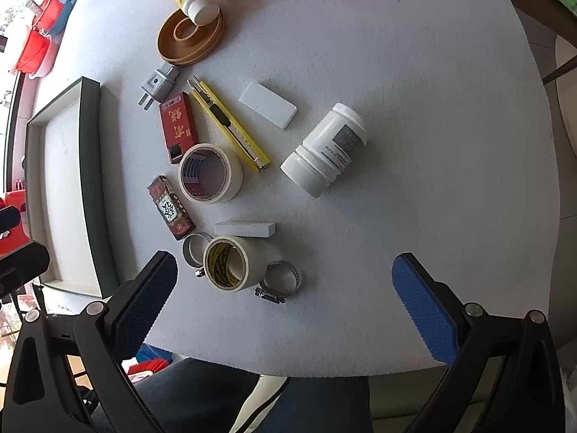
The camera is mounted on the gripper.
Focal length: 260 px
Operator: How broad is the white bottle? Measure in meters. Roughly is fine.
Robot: 0.04 metres
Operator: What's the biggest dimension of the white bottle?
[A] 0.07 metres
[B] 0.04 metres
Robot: [A] 0.07 metres
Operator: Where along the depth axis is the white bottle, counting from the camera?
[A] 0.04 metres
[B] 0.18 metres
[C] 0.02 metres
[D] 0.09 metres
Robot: [B] 0.18 metres
